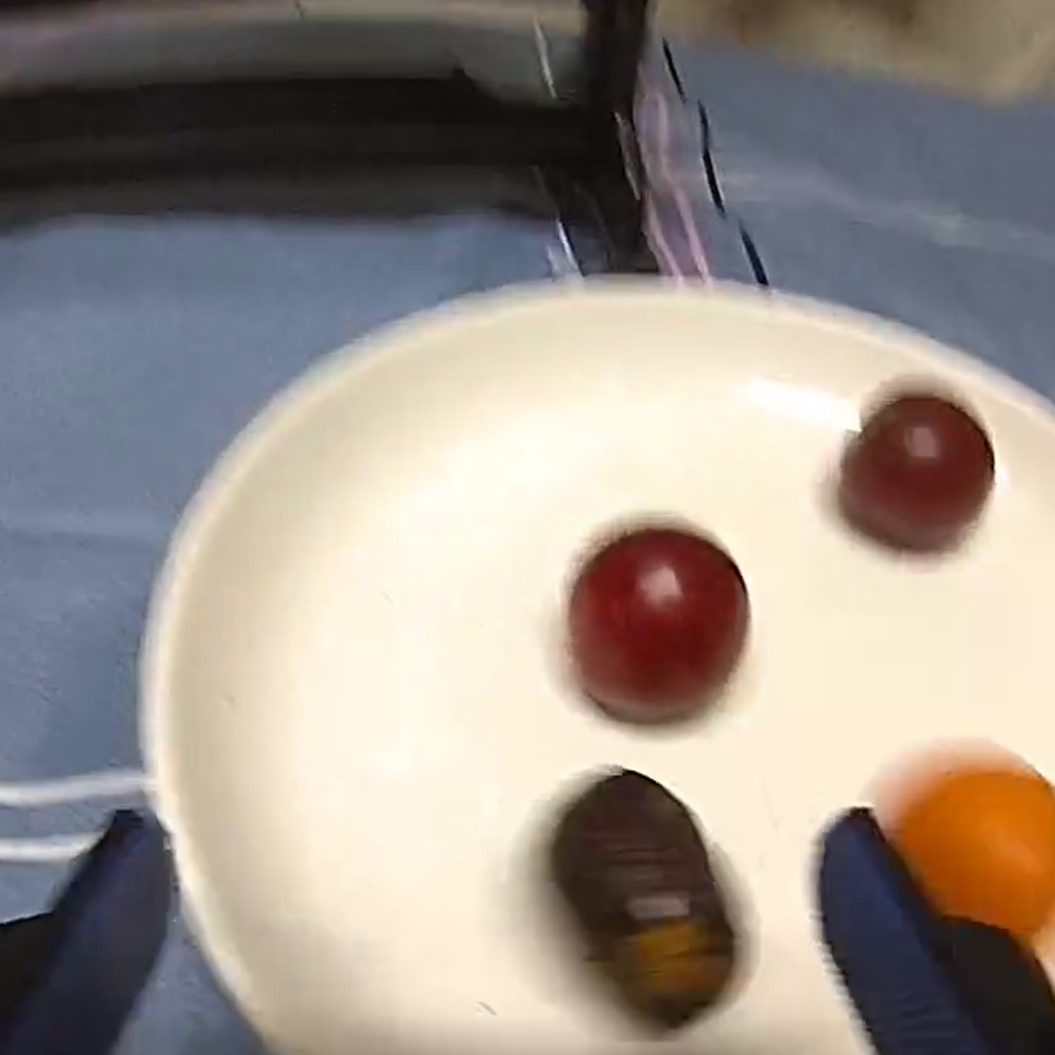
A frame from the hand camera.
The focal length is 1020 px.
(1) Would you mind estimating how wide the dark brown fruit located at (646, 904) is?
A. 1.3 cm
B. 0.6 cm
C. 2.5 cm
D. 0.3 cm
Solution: C
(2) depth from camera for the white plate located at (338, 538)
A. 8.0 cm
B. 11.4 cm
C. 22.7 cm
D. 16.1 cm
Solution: C
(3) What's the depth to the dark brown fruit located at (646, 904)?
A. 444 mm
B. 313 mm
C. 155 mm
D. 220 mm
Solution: C
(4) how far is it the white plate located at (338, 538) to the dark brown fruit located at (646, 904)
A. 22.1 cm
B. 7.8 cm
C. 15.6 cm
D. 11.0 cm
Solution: D
